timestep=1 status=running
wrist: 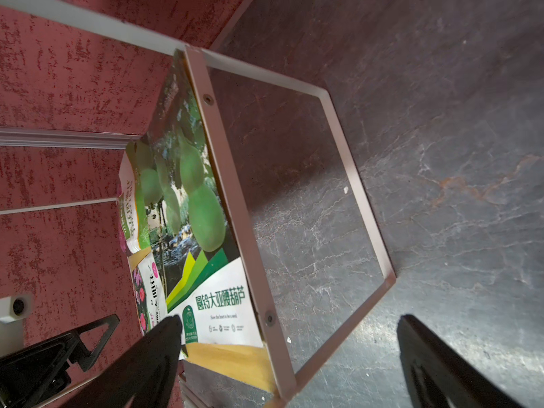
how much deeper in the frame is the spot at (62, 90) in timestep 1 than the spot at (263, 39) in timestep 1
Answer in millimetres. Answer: 183 mm
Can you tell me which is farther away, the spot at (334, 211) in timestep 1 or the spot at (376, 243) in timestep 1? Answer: The spot at (334, 211) in timestep 1
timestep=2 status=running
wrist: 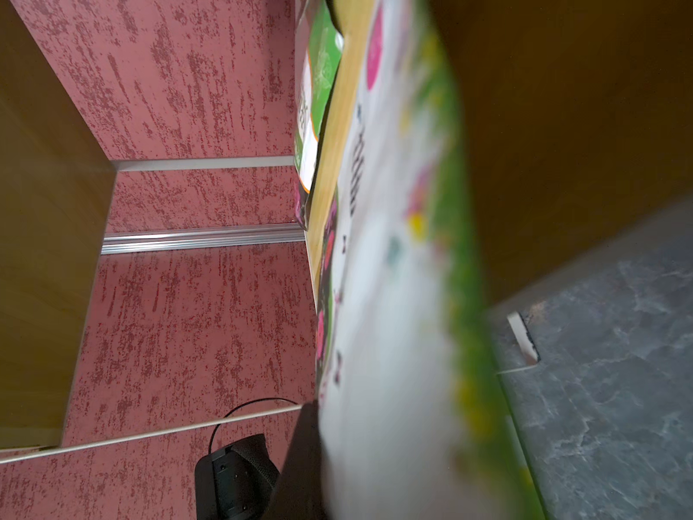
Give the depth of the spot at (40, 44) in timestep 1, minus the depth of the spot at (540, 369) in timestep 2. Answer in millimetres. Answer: 153 mm
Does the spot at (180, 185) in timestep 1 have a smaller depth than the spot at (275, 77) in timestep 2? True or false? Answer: True
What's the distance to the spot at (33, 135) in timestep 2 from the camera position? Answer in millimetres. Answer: 150 mm
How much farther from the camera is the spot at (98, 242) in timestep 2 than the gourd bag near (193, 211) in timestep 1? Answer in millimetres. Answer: 50 mm
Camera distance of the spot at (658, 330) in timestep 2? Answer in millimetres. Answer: 167 mm
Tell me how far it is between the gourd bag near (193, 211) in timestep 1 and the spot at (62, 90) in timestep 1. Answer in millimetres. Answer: 562 mm
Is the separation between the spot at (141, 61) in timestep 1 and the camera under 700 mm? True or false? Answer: True
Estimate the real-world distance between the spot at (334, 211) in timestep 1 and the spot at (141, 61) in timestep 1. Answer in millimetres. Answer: 468 mm
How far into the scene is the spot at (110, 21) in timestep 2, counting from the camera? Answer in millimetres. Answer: 318 mm
